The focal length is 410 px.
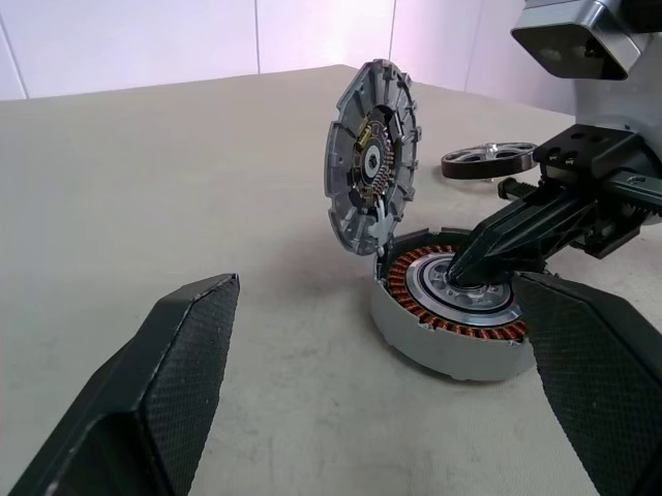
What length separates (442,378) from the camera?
16.2 cm

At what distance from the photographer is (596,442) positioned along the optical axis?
70mm

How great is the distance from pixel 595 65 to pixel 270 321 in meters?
0.168

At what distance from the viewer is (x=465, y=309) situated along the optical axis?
0.164m

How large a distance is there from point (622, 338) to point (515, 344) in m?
0.086

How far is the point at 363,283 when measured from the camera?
210 millimetres

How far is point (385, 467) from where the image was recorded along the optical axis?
0.129 m

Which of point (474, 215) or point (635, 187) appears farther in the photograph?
point (474, 215)

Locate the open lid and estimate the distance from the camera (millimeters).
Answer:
[372, 172], 164 millimeters

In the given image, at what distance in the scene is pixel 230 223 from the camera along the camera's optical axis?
25.6cm

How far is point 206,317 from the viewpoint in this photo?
7.8 centimetres

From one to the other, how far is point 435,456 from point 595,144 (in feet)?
0.478

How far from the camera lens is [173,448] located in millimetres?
63

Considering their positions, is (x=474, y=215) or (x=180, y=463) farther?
(x=474, y=215)

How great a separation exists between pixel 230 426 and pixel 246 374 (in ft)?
0.075

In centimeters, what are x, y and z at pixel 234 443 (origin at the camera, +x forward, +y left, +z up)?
(13.4, 3.3, -6.3)

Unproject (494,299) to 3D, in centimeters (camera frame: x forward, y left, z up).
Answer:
(16.8, -6.7, -1.9)

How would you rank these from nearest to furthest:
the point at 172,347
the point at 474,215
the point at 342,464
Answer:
1. the point at 172,347
2. the point at 342,464
3. the point at 474,215
